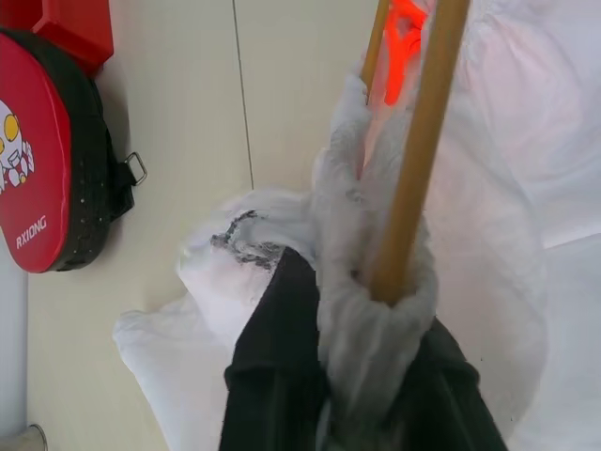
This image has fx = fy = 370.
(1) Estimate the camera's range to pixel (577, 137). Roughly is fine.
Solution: 7 inches
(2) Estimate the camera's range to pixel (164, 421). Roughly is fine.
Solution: 11 inches
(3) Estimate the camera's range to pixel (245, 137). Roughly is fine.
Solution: 12 inches
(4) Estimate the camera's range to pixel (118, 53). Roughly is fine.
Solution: 16 inches
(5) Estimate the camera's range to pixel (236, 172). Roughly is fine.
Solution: 12 inches
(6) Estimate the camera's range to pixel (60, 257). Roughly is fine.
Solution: 14 inches
